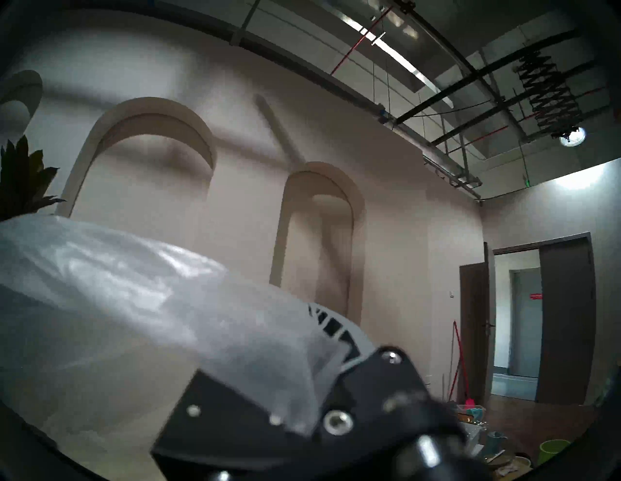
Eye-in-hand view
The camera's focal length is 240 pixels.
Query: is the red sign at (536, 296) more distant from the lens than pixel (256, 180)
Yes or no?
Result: Yes
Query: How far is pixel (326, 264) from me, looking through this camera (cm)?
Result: About 200.2 centimetres
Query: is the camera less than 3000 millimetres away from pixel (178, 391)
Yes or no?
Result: Yes
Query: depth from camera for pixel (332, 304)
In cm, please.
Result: About 195.3 centimetres
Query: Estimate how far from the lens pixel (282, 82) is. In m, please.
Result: About 1.901 metres
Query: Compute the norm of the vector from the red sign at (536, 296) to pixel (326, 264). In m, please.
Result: About 4.653 metres
